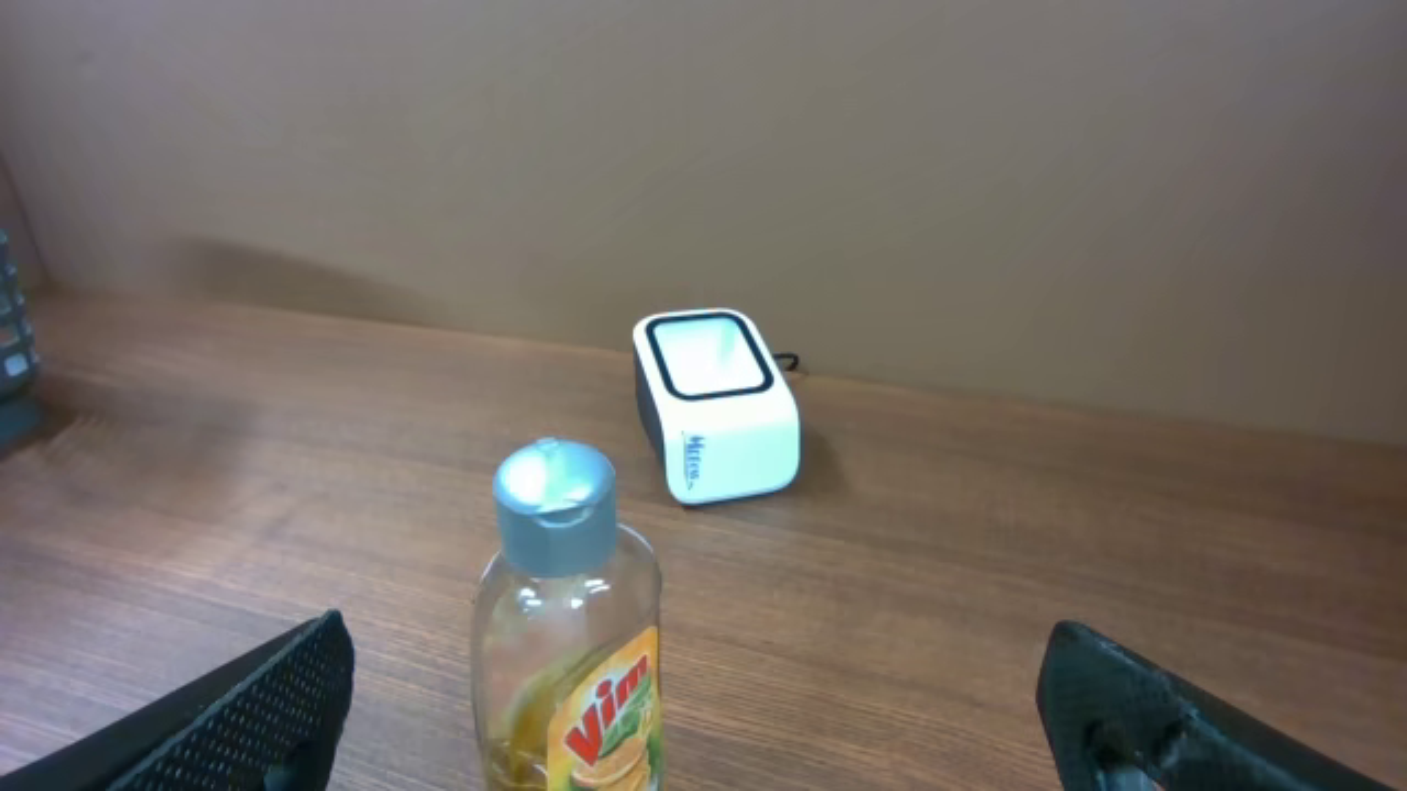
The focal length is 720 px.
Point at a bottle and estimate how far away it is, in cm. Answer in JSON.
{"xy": [563, 644], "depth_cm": 18.6}
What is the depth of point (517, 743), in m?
0.20
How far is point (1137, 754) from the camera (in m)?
0.07
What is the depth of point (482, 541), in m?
0.42
